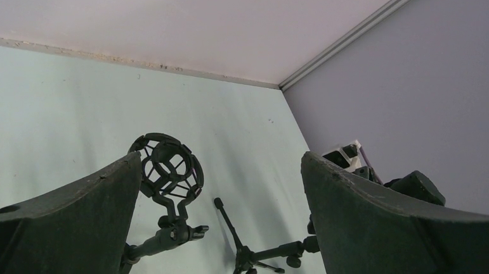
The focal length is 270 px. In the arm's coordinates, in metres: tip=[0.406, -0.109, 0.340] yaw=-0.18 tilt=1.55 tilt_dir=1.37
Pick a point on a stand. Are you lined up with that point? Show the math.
Stand: pixel (292, 250)
Going straight down, the gripper lands at: (70, 262)
Offset right in the image ≈ 0.303 m
Offset up in the image ≈ 0.035 m
Image right, in the arm's axes = (cos(yaw), sin(yaw)) = (cos(-0.18), sin(-0.18)) = (0.984, -0.179)
Image up, in the arm's axes = (-sin(yaw), cos(yaw)) = (0.179, 0.984)
Move = offset right * image right + offset up * image up = 0.303 * (0.984, -0.179) + 0.035 * (0.179, 0.984) = (0.304, -0.020) m
New position = tip + move = (0.406, -0.109) + (0.304, -0.020) = (0.710, -0.129) m
Length of the move = sqrt(0.304^2 + (-0.020)^2) = 0.305 m
Lined up (within 0.02 m)? 0.305 >= 0.02, so no
